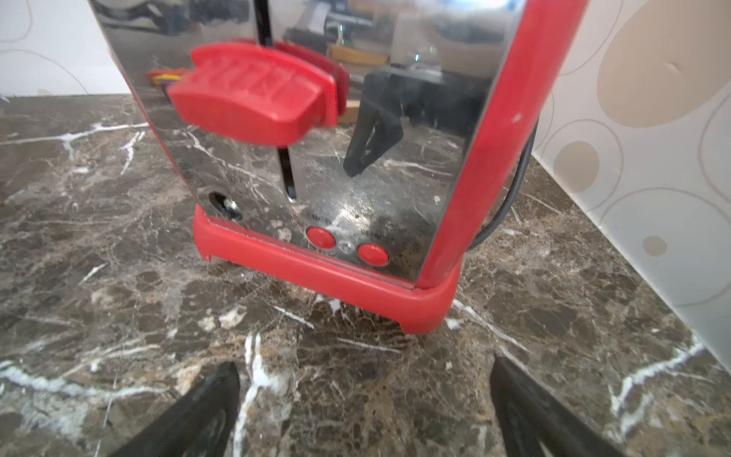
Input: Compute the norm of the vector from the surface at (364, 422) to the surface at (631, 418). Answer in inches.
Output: around 5.9in
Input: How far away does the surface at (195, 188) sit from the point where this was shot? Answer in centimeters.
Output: around 13.7cm
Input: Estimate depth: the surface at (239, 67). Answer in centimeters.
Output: around 7.0cm
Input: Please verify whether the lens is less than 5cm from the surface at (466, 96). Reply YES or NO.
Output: NO
